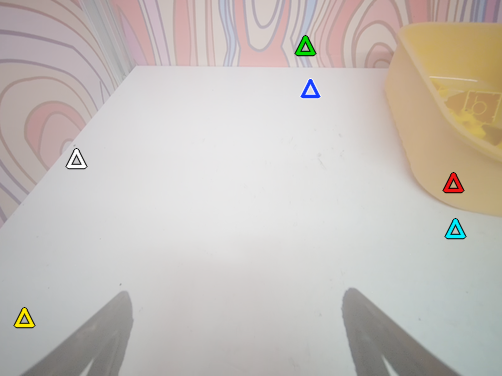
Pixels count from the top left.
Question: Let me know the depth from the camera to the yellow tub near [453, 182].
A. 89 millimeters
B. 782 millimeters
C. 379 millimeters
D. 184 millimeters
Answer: D. 184 millimeters

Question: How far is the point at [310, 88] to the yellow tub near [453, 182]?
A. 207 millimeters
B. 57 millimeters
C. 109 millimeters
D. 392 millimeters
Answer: A. 207 millimeters

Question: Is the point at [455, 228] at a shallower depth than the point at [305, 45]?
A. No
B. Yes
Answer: B. Yes

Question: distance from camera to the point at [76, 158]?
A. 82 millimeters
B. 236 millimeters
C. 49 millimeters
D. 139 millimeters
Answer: B. 236 millimeters

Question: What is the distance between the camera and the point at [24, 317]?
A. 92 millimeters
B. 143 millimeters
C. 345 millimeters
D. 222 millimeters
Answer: B. 143 millimeters

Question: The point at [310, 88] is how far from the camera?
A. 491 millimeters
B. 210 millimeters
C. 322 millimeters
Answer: C. 322 millimeters

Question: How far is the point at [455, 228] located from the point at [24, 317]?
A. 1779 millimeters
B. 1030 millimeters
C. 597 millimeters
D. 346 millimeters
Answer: D. 346 millimeters

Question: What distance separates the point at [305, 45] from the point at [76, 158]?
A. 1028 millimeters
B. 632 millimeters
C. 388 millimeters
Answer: C. 388 millimeters

